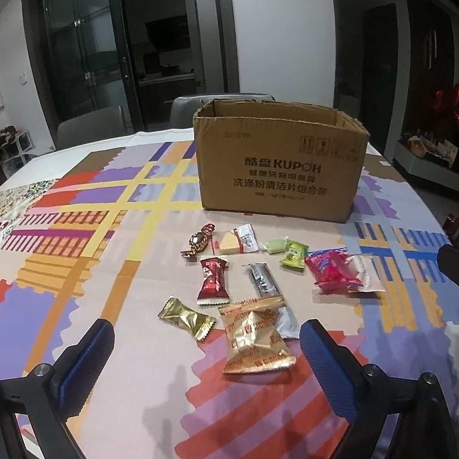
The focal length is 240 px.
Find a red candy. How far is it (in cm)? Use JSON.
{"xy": [214, 280], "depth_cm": 25.4}
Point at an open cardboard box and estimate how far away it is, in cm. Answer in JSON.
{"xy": [280, 164], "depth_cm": 27.9}
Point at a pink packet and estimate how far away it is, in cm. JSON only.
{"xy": [334, 271], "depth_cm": 22.8}
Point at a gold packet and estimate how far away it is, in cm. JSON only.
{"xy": [256, 338], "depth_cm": 18.6}
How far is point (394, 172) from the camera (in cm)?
44.3
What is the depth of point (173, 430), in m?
0.17
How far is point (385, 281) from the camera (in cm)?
24.4
